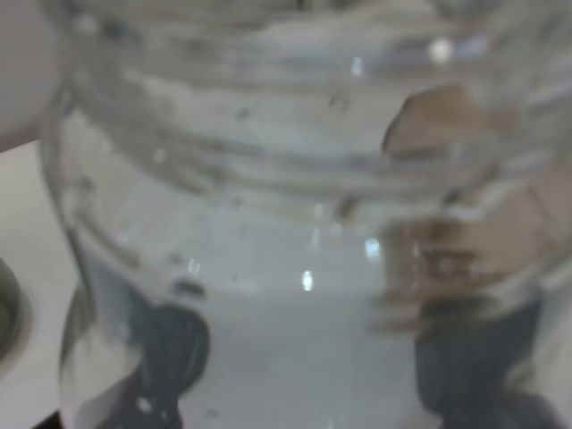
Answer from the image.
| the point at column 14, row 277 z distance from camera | 22.9 cm |
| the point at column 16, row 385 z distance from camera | 20.1 cm |
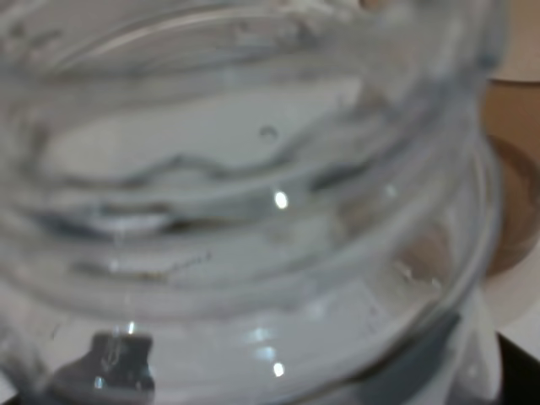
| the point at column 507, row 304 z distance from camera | 16.1 cm |
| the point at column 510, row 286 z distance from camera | 16.6 cm |
